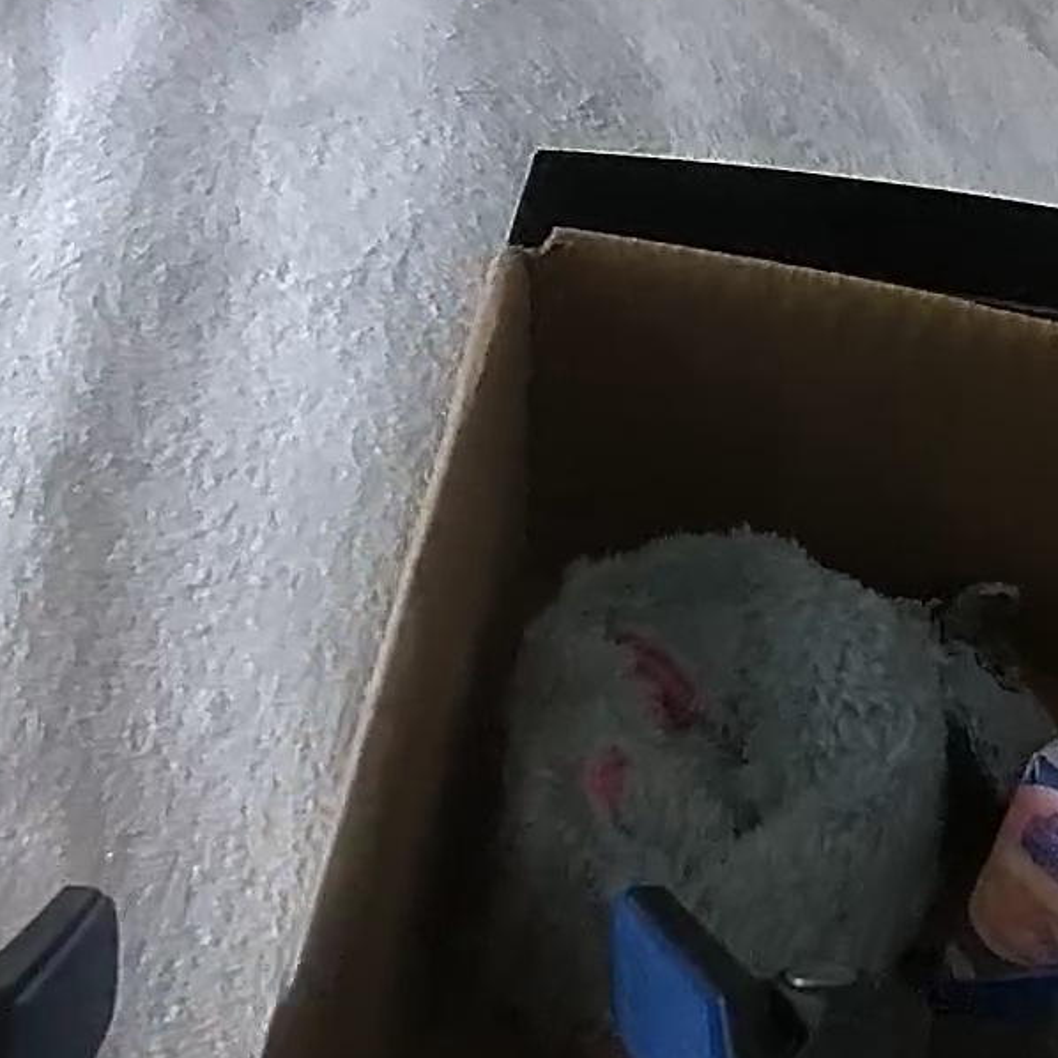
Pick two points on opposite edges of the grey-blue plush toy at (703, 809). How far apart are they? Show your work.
Real size ≈ 8.2 cm
Edges: (549, 1047), (854, 579)
Size in pixels = √((854 - 549)² + (1047 - 579)²) = 559 px
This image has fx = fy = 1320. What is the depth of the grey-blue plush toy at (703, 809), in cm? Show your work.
Distance from the camera = focal length · real size / size in pixels = 1320 · 8.2 / 559 = 19.4 cm
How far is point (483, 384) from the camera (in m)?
0.186
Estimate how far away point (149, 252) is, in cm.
36.0
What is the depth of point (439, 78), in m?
0.386
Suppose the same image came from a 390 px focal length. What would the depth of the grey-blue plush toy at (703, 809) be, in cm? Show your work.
Distance from the camera = focal length · real size / size in pixels = 390 · 8.2 / 559 = 5.7 cm
